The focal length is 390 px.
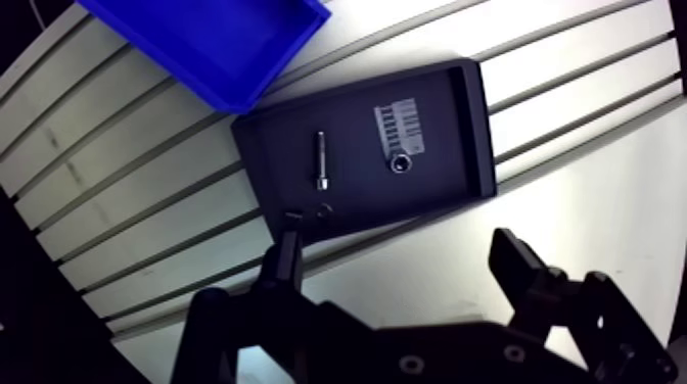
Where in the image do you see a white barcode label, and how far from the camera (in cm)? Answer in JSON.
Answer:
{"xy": [397, 123], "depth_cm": 33.2}

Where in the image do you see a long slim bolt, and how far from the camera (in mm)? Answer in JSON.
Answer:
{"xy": [322, 161], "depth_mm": 338}

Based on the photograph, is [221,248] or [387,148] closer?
[387,148]

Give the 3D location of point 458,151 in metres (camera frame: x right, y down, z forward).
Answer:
(0.118, -0.040, 0.342)

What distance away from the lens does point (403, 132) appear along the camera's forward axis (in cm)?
33.6

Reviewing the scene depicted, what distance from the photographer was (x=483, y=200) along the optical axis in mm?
338

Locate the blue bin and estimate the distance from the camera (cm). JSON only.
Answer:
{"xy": [215, 42], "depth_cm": 30.7}

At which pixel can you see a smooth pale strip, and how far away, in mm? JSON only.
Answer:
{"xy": [573, 204], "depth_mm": 360}

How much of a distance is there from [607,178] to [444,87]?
0.22 metres

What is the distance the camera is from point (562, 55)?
0.31m

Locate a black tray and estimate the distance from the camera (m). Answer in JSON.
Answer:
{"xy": [461, 133], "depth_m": 0.333}

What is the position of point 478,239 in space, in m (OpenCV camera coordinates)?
(0.153, 0.044, 0.377)

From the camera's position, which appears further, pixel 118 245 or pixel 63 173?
pixel 118 245

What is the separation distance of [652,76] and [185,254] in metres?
0.56

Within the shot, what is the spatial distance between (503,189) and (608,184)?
135 millimetres

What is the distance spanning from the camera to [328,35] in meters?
0.31

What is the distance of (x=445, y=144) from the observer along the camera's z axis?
33.9 centimetres

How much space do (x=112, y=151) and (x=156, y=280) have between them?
15.7 centimetres

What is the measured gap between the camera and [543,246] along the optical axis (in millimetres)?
382

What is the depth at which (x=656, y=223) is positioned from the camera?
14.54 inches

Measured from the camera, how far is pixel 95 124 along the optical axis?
1.094 feet
